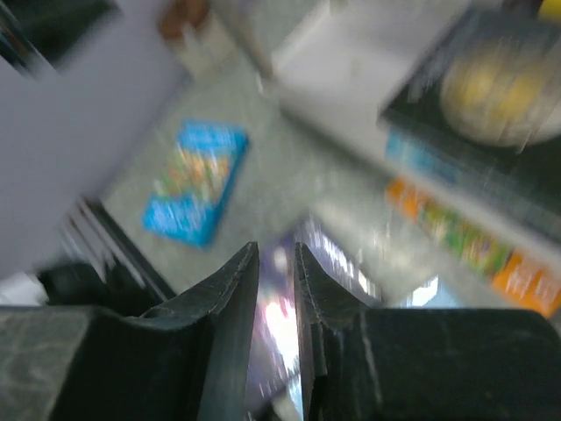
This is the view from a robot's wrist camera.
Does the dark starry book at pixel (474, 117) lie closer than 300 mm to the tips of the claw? Yes
